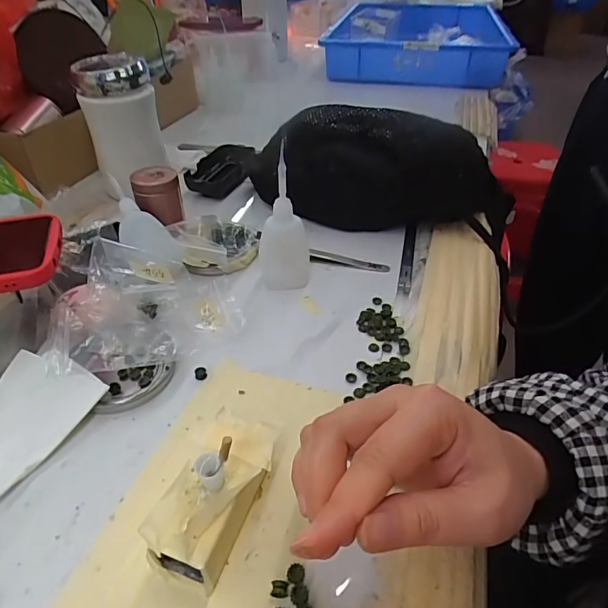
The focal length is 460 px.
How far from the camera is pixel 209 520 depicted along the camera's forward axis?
0.718 ft

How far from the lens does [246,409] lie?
1.022 ft

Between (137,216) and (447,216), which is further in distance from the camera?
(447,216)

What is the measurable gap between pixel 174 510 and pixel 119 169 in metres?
0.416

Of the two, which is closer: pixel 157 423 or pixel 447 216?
pixel 157 423

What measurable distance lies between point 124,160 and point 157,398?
0.314 metres

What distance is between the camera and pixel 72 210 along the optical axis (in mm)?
525

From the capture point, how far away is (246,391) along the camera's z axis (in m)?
0.322

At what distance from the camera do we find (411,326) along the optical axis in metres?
0.370

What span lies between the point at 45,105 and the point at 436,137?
43.6 centimetres

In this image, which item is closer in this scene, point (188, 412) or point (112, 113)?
point (188, 412)

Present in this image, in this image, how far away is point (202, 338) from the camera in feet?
1.164

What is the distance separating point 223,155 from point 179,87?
0.859 feet

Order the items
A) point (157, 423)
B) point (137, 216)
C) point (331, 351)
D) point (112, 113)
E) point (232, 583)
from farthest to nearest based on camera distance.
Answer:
point (112, 113) > point (137, 216) > point (331, 351) > point (157, 423) > point (232, 583)

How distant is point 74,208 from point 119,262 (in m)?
0.233

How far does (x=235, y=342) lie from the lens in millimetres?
352

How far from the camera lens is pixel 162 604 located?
0.224 metres

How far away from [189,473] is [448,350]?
0.208 metres

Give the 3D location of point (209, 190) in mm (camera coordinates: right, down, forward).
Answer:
(-111, -133, 536)

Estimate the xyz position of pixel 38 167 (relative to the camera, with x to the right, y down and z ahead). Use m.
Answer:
(-0.297, -0.153, 0.513)

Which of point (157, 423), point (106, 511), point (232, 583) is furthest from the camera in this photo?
point (157, 423)

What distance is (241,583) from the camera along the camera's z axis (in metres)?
0.230

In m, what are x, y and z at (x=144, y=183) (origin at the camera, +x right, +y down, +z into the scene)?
(-0.153, -0.115, 0.437)
